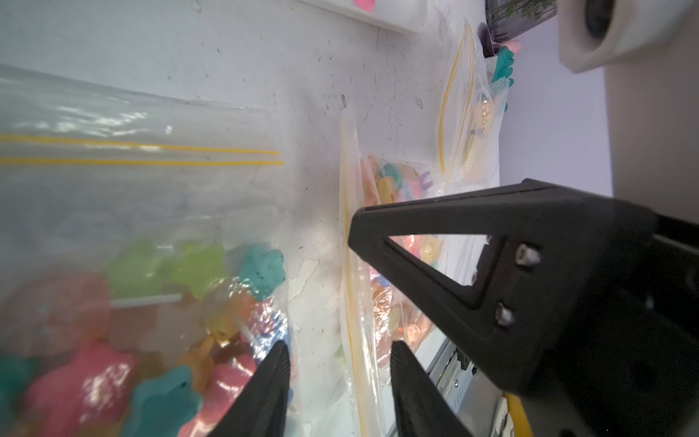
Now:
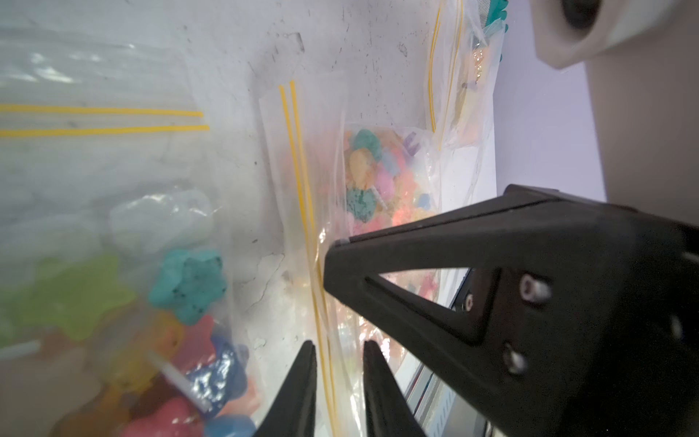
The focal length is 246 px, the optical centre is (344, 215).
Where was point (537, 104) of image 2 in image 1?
[541, 150]
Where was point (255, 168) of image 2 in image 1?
[306, 192]
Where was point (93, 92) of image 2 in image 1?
[222, 138]
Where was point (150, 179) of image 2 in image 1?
[245, 195]
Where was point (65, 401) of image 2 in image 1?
[190, 337]
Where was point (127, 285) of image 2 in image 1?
[227, 266]
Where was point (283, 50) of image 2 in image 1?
[332, 107]
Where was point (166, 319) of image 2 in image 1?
[248, 293]
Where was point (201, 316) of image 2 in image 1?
[269, 295]
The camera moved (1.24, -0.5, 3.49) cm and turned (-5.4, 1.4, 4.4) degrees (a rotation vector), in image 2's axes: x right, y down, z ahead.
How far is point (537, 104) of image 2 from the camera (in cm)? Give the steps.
Match in image 1: (541, 150)
Lens distortion: small
Corrected for the turn = (541, 150) rotated by (5.4, -1.4, -4.4) degrees = (531, 111)
Parallax in y = 111 - 104 = 7 px, too small to triangulate
Depth ~ 53.4 cm
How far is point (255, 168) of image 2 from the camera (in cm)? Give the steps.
Match in image 1: (306, 192)
Lens distortion: small
Corrected for the turn = (306, 192) rotated by (5.4, -1.4, -4.4) degrees = (297, 171)
Parallax in x = 297 - 255 = 42 px
Pixels from centre = 297 - 344 = -47 px
Depth = (focal length * move right - pixels from centre * move ahead) / parallax = (246 * 1.24 - (-47) * 3.49) / 42 = (305.04 - (-164.03)) / 42 = 469.07 / 42 = 11.2 cm
